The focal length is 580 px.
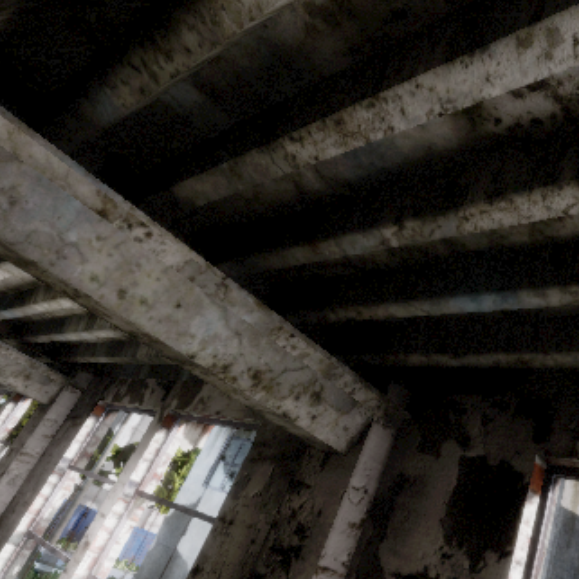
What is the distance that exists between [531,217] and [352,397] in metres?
1.99

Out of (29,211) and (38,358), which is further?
(38,358)

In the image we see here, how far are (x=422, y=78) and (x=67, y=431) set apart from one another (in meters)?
7.64

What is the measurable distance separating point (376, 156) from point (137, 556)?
44889 mm

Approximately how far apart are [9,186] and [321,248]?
132cm

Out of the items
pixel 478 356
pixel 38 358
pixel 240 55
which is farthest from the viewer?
pixel 38 358

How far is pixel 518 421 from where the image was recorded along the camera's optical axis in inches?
123

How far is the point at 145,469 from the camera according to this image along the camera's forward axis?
20.5ft

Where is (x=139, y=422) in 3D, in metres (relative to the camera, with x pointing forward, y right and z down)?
(80.92, -18.21, 16.99)

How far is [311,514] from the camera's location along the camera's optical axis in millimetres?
3609

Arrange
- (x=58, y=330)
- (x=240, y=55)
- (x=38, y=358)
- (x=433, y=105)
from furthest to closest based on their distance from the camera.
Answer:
(x=38, y=358) > (x=58, y=330) > (x=240, y=55) > (x=433, y=105)

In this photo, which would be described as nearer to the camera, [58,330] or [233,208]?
[233,208]

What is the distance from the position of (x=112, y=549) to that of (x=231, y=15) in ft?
18.3

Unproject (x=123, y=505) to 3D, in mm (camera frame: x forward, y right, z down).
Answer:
(6114, -1510, 2069)

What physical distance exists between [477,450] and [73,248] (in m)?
2.35

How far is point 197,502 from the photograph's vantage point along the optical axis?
23678 millimetres

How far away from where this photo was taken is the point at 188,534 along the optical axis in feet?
75.0

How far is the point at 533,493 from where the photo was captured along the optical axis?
9.43ft

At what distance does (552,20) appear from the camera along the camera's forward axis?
125cm

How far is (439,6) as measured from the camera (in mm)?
1556

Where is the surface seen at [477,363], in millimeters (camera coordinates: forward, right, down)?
(3055, 1043, 405)

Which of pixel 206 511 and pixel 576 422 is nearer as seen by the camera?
pixel 576 422

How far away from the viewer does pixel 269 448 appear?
474cm
